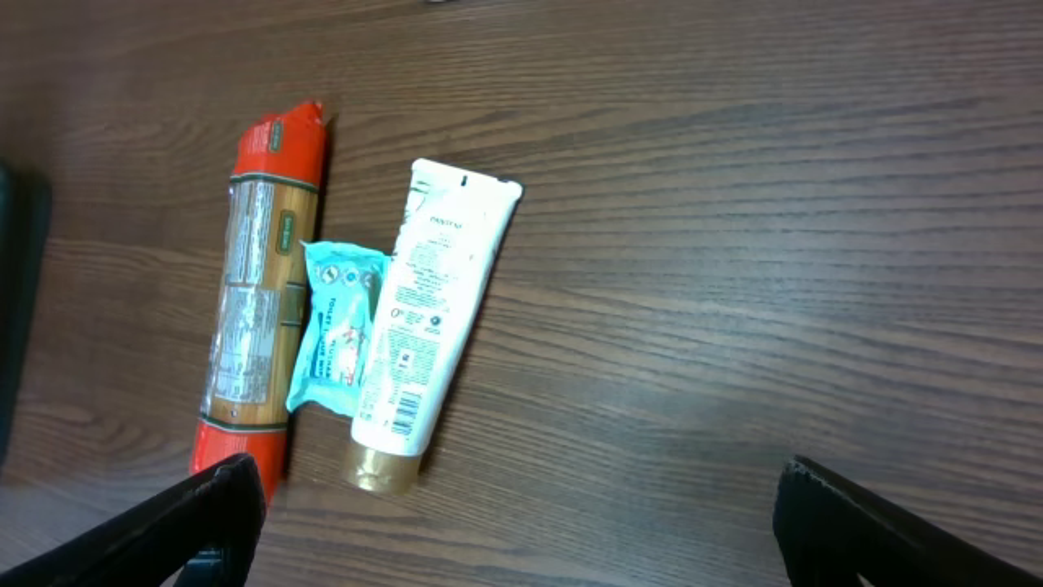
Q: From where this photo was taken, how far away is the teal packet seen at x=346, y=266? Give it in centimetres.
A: Relative to the camera, the teal packet seen at x=346, y=266 sits at a depth of 37.3 cm.
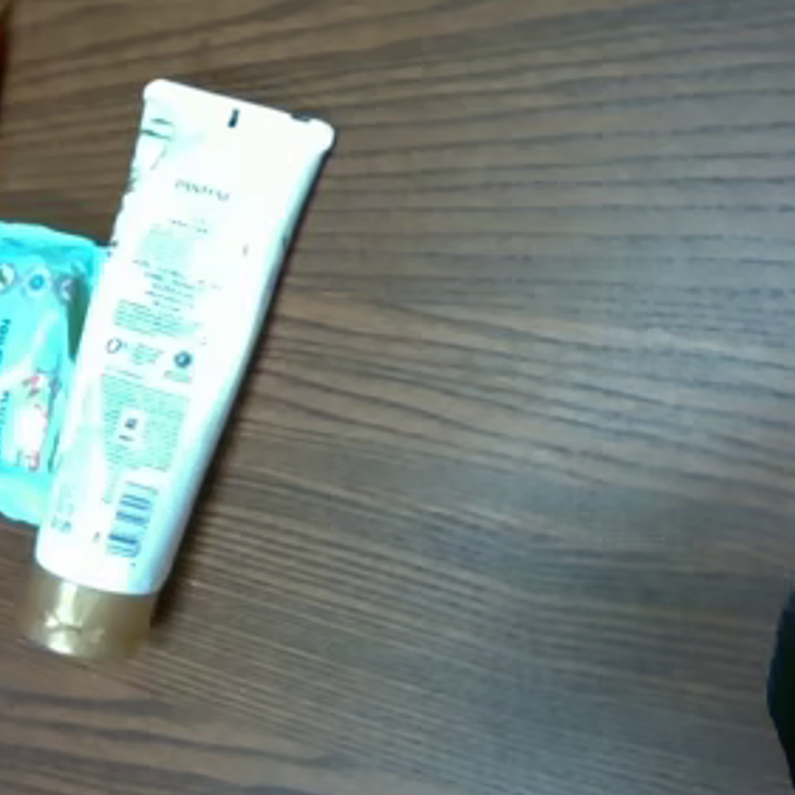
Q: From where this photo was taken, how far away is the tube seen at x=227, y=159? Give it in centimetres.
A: Relative to the camera, the tube seen at x=227, y=159 sits at a depth of 35.0 cm.
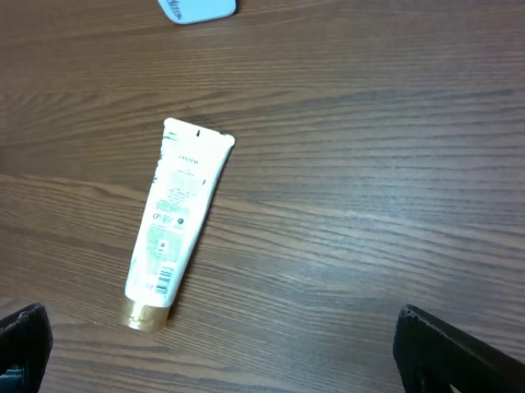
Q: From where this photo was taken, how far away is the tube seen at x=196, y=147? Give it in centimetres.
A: Relative to the camera, the tube seen at x=196, y=147 sits at a depth of 37.4 cm.
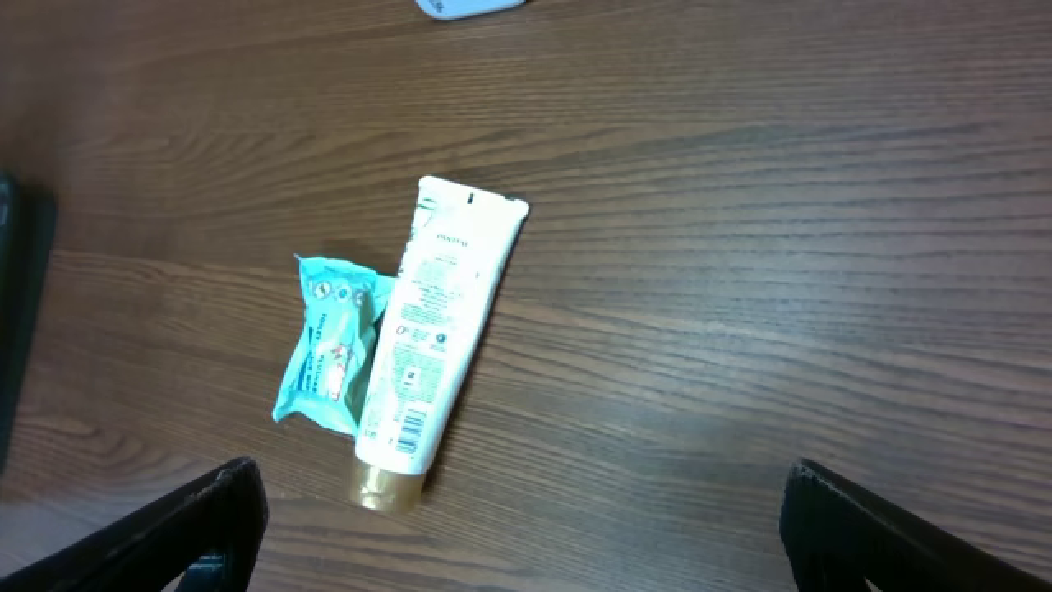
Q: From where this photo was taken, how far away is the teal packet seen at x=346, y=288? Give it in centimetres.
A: Relative to the camera, the teal packet seen at x=346, y=288 sits at a depth of 37.4 cm.
